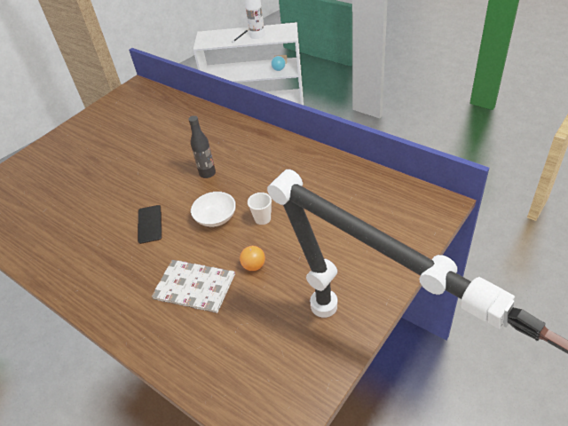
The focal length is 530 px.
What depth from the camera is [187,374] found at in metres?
1.314

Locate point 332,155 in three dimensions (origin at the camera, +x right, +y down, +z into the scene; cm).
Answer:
(16.9, -20.0, 184.5)

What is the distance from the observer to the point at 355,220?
1.110 metres

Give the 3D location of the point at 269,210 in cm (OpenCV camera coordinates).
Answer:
(-4.5, -0.7, 161.3)

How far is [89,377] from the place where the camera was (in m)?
2.264

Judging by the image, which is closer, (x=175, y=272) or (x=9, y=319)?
(x=175, y=272)

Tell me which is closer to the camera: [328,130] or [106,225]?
[106,225]

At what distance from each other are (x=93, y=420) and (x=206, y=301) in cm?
106.1

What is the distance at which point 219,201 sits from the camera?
171.3 centimetres

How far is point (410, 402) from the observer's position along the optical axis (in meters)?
2.057

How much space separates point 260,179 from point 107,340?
2.339 feet

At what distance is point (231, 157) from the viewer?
1892 millimetres

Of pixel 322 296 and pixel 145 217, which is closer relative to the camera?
pixel 322 296

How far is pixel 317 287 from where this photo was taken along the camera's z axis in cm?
130.6

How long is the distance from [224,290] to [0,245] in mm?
787

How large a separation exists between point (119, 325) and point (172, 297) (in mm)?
158

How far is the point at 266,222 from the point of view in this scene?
1643 millimetres
